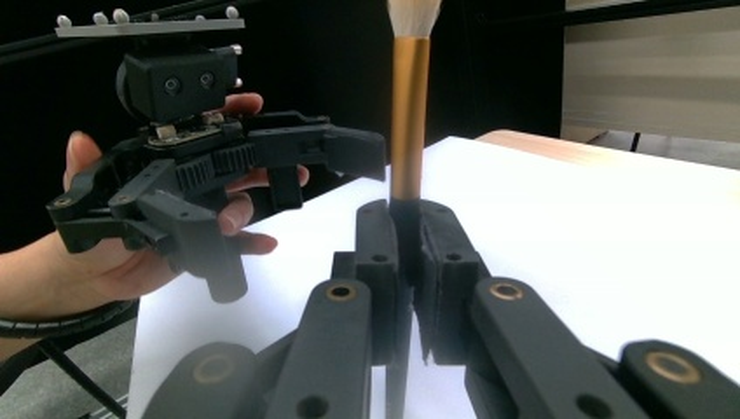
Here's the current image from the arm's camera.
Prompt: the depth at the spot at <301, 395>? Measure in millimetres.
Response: about 40 mm

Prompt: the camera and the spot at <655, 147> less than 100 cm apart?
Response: no

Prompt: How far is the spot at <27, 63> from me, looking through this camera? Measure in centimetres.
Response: about 78.8 cm

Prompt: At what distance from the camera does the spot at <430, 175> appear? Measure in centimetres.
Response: about 52.1 cm

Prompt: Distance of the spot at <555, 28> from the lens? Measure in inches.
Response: about 44.8 in

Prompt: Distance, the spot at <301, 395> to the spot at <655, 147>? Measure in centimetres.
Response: about 220.9 cm

